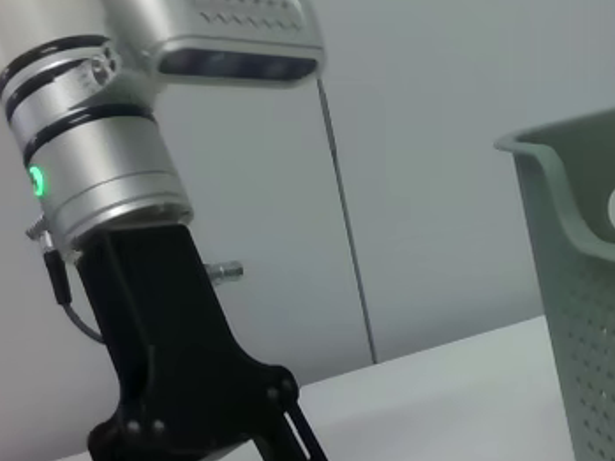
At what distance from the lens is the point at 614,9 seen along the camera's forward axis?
0.890 m

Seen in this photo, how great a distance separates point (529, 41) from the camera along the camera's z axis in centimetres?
87.9

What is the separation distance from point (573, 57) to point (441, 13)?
12.4 cm

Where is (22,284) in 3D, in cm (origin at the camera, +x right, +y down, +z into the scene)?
(-21.1, 3.9, 82.1)

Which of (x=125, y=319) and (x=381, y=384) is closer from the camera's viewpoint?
(x=125, y=319)

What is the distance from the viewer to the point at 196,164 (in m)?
0.835

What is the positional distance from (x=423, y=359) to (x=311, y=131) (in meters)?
0.202

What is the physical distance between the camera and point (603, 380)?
0.440 metres

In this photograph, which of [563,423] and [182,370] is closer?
[182,370]

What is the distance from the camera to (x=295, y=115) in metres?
0.846

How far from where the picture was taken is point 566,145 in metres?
0.507

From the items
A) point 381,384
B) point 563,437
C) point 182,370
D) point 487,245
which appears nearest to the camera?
point 182,370

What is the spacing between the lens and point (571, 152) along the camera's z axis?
20.05 inches

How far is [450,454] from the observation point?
0.649 meters

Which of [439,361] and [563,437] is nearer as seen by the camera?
[563,437]

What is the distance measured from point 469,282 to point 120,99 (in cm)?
46.9

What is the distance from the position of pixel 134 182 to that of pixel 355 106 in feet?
1.324

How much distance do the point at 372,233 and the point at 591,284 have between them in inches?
17.87

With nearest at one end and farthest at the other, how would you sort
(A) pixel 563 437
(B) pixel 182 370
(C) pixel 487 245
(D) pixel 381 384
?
(B) pixel 182 370 → (A) pixel 563 437 → (D) pixel 381 384 → (C) pixel 487 245

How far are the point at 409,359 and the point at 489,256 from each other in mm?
131

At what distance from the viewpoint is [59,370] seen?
836 millimetres

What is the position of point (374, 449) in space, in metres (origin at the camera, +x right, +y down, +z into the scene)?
(0.043, 0.138, 0.679)

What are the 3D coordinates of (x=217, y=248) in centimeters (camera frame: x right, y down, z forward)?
(-7.0, 1.4, 84.9)
